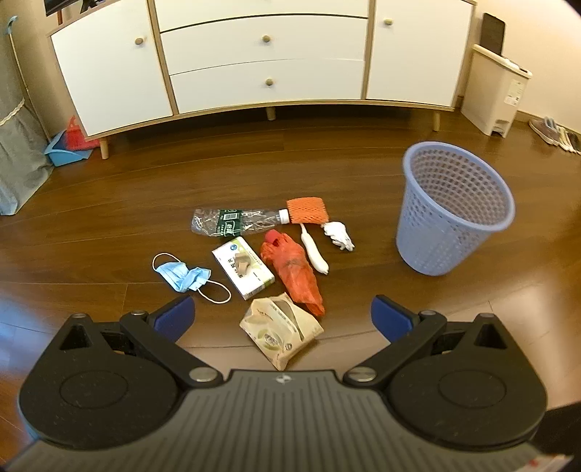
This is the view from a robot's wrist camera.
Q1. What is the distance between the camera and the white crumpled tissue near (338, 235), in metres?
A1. 0.572

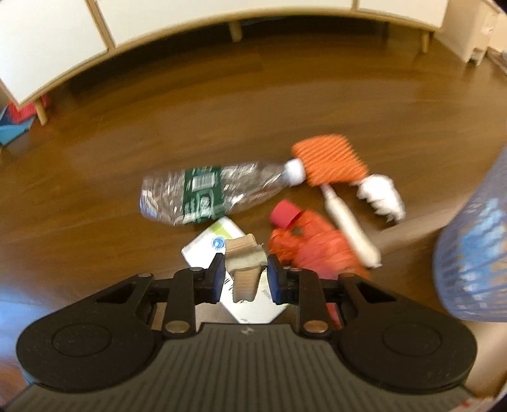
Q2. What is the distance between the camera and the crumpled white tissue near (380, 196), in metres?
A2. 0.278

